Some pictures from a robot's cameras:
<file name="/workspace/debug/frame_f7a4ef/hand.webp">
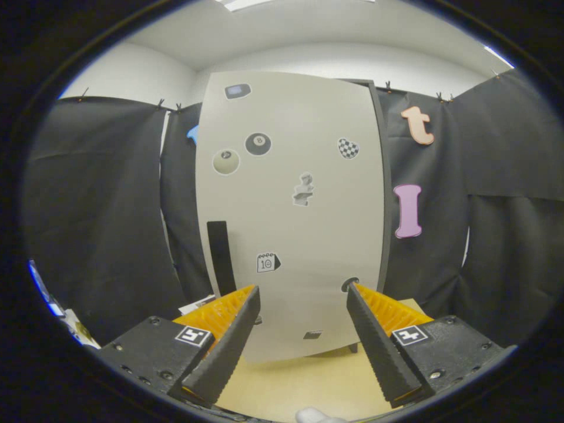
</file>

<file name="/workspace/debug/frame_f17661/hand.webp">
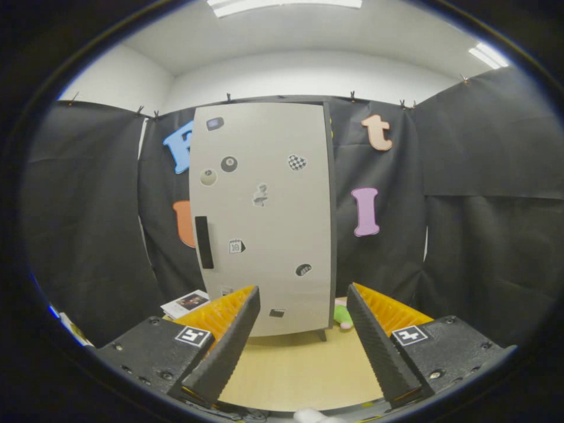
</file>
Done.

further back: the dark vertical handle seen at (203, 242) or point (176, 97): point (176, 97)
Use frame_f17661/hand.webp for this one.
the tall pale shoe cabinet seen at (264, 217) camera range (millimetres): 444
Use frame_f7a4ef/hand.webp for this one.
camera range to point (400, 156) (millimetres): 762
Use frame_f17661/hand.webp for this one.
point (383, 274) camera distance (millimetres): 967
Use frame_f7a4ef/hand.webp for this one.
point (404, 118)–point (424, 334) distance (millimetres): 1080
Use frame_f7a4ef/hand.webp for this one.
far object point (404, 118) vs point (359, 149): point (404, 118)
